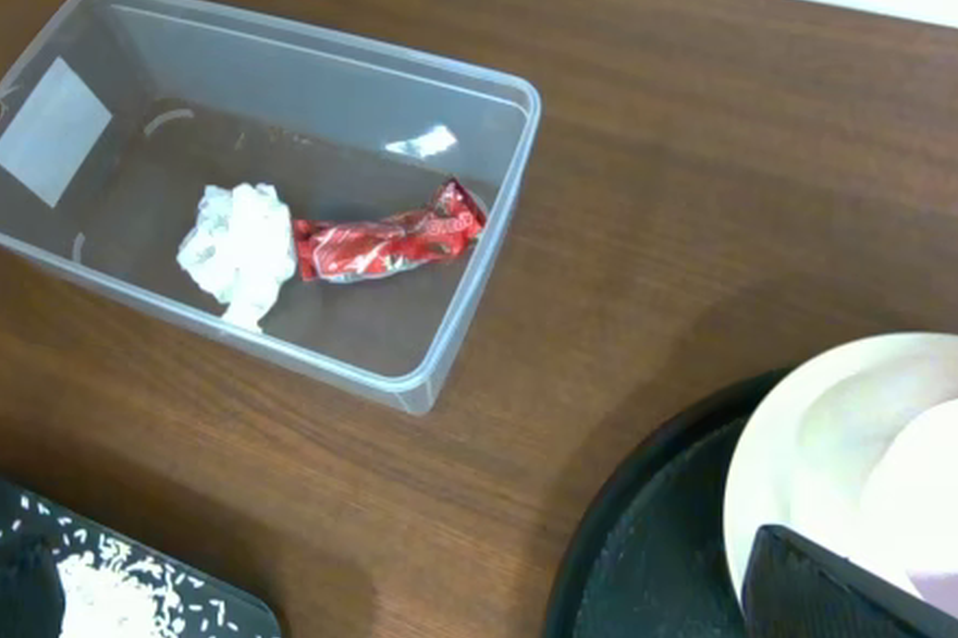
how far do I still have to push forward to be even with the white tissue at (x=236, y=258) 33.4 cm
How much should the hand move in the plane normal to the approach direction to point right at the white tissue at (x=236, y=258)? 10.6 cm left and 8.6 cm down
